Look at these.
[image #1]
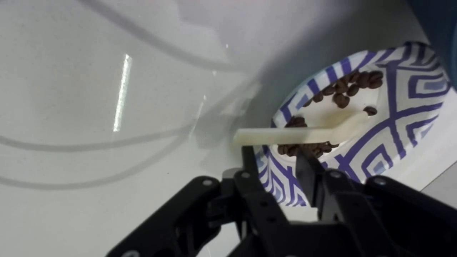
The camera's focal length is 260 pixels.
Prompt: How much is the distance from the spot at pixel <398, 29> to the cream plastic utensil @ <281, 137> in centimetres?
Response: ~10.6 centimetres

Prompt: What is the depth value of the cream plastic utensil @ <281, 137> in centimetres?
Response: ~16.8 centimetres

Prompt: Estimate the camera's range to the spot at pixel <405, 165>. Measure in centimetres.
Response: ~31.9 centimetres

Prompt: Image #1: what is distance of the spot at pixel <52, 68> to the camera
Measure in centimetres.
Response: ~12.9 centimetres

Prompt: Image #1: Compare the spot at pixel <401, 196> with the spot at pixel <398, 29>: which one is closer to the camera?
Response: the spot at pixel <401, 196>

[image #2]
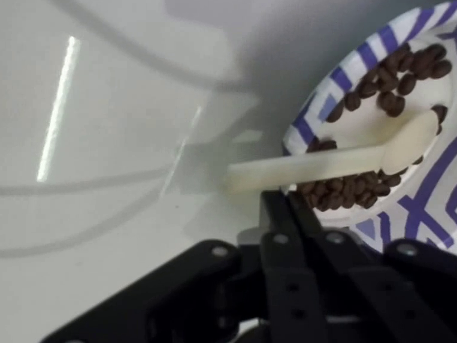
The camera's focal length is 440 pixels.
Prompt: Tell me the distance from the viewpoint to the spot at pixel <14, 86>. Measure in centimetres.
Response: ~15.9 centimetres

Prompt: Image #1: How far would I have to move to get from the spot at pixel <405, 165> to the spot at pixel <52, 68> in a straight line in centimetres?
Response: ~36.4 centimetres

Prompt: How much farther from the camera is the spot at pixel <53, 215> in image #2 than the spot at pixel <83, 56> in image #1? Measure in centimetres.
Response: 7.4 centimetres

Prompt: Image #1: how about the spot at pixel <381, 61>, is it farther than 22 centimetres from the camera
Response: no

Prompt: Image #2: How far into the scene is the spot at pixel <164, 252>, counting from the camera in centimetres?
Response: ~23.9 centimetres

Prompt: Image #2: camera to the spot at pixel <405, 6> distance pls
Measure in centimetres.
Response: ~18.5 centimetres

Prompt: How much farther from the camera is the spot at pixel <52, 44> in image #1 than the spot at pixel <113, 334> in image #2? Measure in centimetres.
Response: 3.3 centimetres

